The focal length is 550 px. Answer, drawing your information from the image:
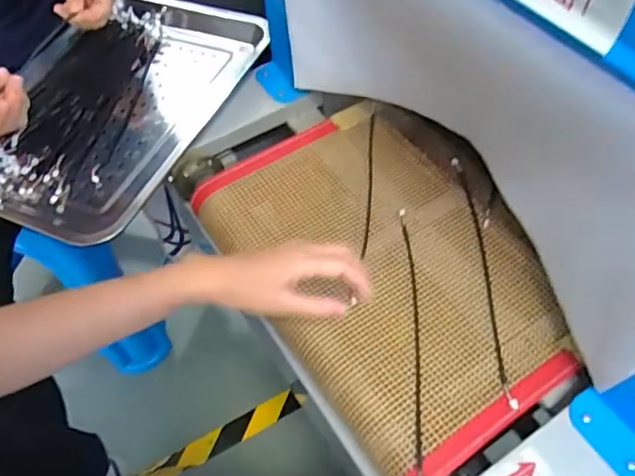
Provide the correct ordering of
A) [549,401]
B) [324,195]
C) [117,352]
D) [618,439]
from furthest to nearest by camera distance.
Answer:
[117,352] → [324,195] → [549,401] → [618,439]

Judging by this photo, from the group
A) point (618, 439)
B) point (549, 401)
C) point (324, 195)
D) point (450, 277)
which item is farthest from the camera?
point (324, 195)

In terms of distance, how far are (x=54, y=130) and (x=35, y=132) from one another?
0.020 metres

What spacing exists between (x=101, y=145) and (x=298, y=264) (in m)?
0.360

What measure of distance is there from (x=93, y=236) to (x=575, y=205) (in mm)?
456

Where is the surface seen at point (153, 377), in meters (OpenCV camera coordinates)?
(-0.342, 0.292, 1.140)

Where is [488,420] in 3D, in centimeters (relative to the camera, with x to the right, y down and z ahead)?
(14.4, 15.3, 45.6)

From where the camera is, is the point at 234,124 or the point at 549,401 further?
the point at 234,124

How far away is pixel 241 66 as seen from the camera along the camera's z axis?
0.722 m

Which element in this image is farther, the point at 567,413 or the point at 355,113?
the point at 355,113

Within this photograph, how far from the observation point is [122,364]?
1.095 meters

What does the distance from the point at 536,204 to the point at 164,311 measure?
1.171ft

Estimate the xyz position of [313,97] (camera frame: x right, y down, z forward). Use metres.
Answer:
(-0.005, -0.174, 0.677)

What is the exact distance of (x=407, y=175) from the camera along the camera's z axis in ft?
2.068

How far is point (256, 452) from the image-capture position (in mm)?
1011

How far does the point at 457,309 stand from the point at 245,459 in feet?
2.123

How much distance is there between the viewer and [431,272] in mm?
550

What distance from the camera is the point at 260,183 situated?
0.631 metres

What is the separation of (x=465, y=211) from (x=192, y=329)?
2.517 feet

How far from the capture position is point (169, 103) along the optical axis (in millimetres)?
700

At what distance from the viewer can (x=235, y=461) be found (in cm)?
100.4

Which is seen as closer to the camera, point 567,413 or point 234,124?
point 567,413

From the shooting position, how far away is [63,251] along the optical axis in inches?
34.49
